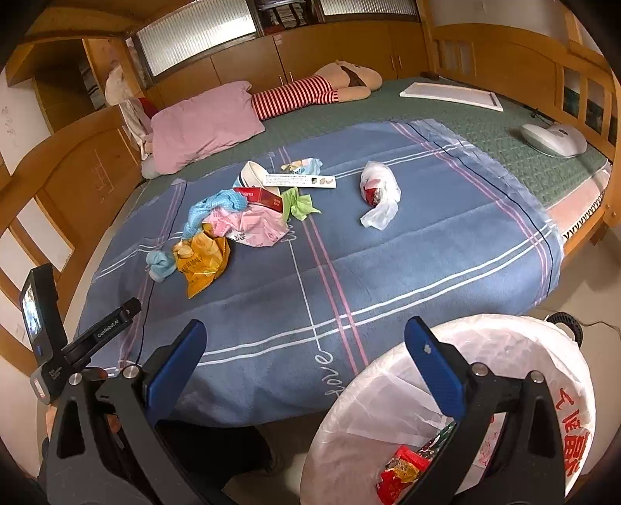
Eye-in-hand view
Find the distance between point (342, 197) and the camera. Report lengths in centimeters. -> 42.2 cm
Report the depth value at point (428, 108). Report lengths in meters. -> 0.701 m
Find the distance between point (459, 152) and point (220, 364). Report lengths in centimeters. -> 61.6 cm
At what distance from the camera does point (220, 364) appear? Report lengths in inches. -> 10.2 in
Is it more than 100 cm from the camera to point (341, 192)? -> No
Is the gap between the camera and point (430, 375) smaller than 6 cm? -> No
